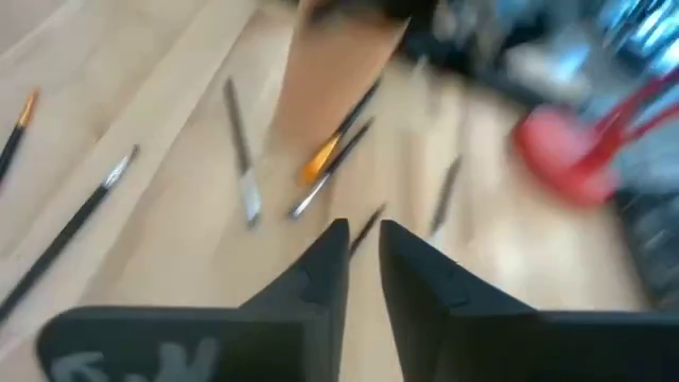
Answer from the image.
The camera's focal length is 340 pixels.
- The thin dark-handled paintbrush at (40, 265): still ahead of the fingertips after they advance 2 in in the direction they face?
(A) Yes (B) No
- (A) Yes
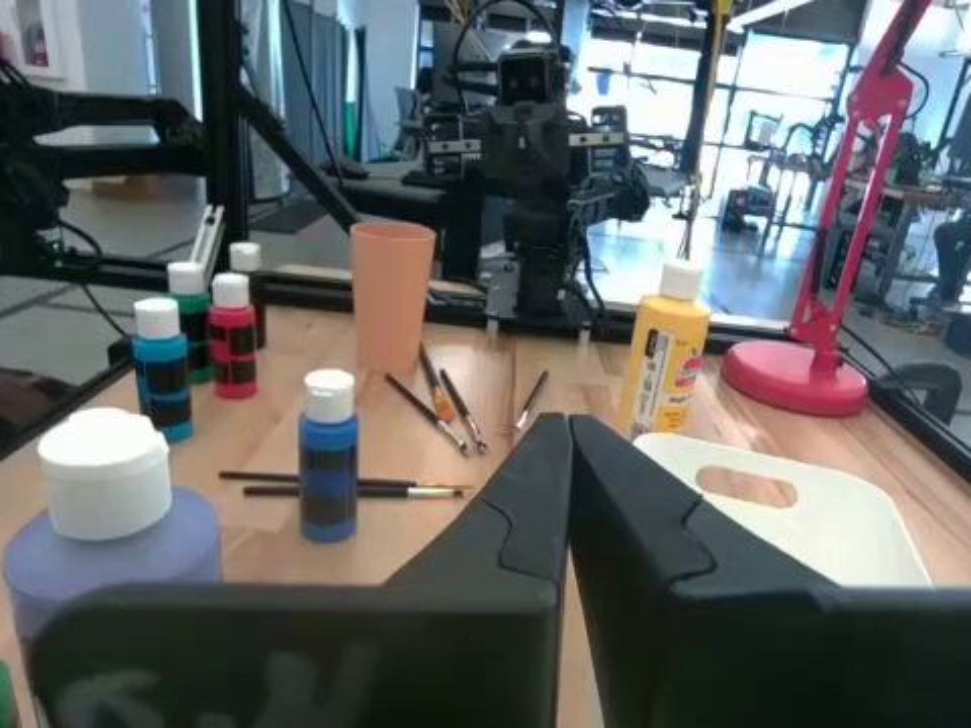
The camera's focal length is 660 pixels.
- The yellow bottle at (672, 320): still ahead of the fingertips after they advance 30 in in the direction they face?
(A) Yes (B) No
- (B) No
